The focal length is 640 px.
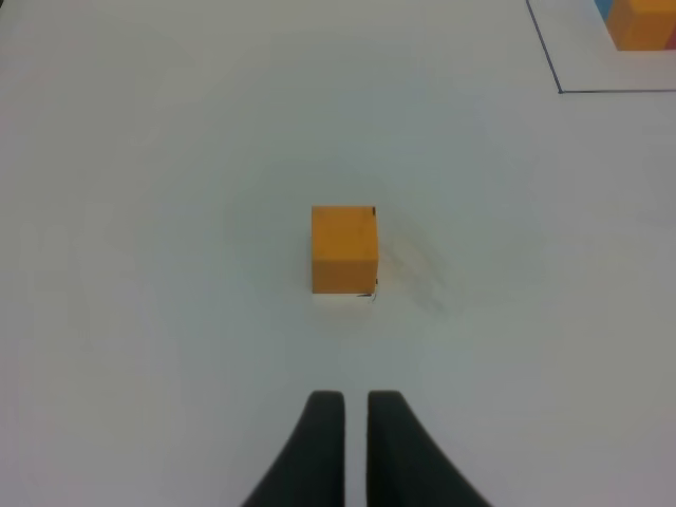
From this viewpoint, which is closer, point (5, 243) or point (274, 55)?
point (5, 243)

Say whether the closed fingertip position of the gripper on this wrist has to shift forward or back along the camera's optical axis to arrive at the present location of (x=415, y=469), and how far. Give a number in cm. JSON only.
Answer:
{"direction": "back", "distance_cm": 3.3}

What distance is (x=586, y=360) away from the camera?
38.2cm

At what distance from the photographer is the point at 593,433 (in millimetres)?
355

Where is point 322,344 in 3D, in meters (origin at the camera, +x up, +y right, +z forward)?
(-0.052, -0.013, 0.379)

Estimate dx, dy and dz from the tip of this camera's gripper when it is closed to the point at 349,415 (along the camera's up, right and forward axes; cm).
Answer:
(-5.8, 0.0, 23.2)

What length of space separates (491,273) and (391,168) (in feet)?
0.356

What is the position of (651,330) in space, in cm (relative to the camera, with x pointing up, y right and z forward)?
(-4.4, 18.7, 39.4)

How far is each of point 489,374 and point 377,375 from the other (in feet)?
0.215

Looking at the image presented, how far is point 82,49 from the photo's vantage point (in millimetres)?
526

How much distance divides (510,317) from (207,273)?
0.628ft

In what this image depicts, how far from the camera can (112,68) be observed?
0.514m

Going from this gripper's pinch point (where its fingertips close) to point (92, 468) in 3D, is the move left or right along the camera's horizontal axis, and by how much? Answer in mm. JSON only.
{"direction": "left", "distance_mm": 132}

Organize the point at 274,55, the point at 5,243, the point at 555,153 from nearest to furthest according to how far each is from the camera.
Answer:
the point at 5,243, the point at 555,153, the point at 274,55

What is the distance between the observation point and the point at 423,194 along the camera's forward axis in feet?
1.485

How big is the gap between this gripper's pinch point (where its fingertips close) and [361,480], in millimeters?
230

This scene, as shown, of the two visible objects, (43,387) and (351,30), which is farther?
(351,30)

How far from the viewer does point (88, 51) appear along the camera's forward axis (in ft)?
1.723

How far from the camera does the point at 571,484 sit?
13.22 inches

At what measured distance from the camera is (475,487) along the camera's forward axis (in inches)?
13.11

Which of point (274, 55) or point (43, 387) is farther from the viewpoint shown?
point (274, 55)

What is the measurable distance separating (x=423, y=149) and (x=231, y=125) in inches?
5.69

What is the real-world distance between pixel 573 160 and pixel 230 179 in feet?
0.829

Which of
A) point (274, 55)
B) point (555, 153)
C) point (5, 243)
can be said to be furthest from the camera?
point (274, 55)

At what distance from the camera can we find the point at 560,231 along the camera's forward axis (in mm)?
440

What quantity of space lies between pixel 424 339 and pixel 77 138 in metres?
0.286

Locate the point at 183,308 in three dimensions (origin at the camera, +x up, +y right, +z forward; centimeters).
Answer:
(-3.1, -9.7, 38.8)
